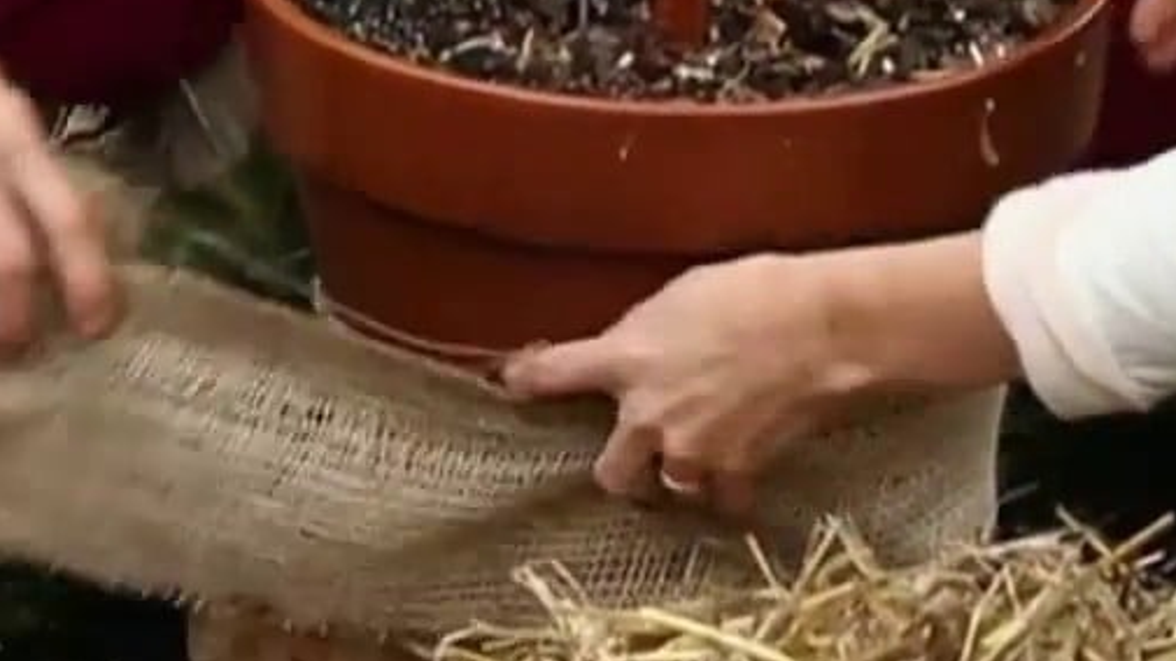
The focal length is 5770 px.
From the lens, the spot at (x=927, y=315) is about 6.6 feet away.
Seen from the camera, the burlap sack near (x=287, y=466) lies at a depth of 7.1 feet.
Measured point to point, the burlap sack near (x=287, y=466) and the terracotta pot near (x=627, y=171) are 0.6 feet apart.
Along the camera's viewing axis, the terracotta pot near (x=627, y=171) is 6.9 feet out.
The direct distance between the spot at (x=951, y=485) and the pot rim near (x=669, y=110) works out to 0.7 feet.
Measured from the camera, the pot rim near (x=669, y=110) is 6.8 feet away.
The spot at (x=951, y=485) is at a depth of 7.3 feet.
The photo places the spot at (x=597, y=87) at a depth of 6.9 feet.
